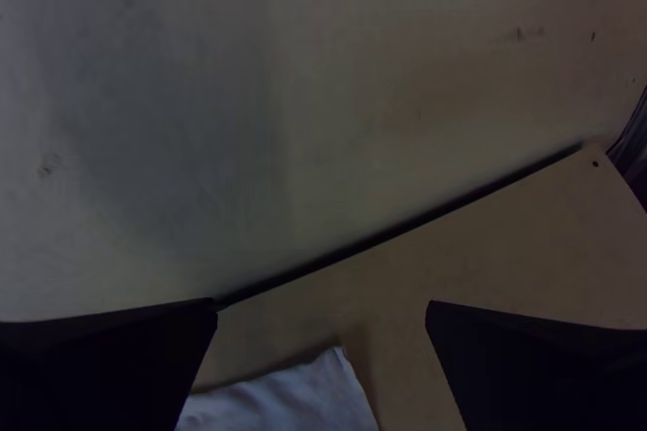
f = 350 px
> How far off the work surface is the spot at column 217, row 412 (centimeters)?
It's 0.0 centimeters up.
